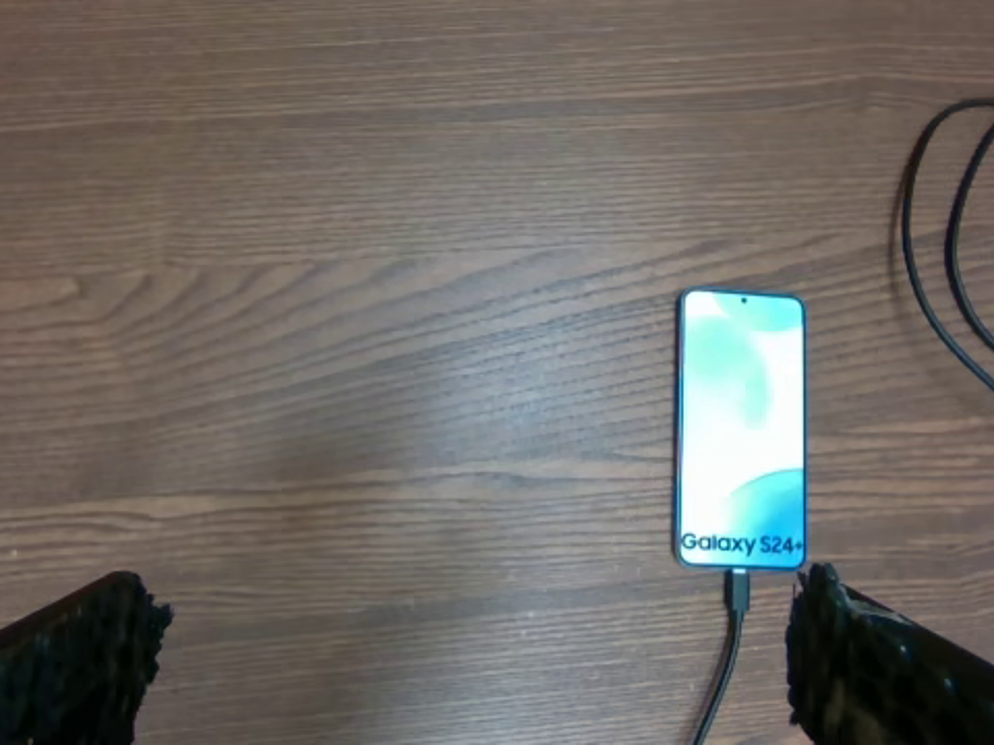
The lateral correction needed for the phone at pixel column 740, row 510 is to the right.
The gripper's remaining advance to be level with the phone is 23 cm.
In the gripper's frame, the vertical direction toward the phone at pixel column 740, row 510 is down.
